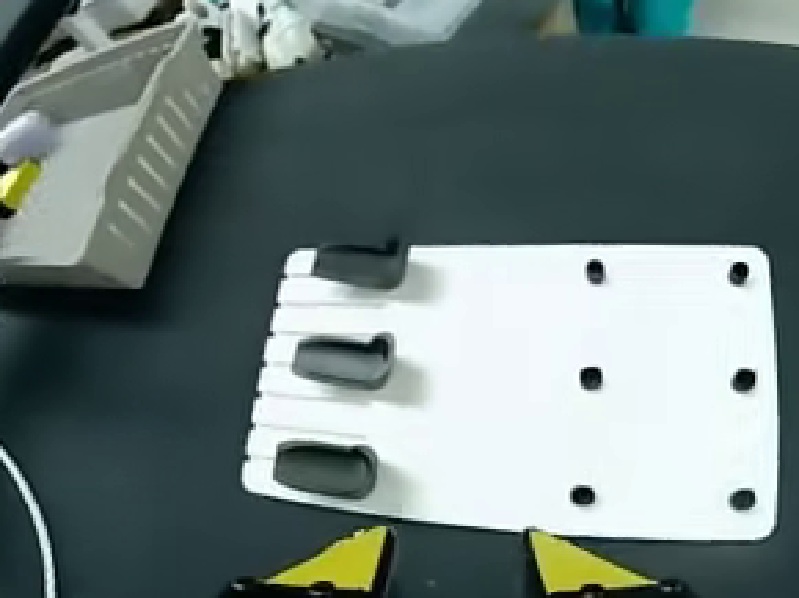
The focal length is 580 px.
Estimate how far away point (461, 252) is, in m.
0.34
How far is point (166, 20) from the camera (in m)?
1.36
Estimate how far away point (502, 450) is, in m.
0.29
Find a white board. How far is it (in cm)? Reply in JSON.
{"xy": [486, 428], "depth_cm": 30.1}
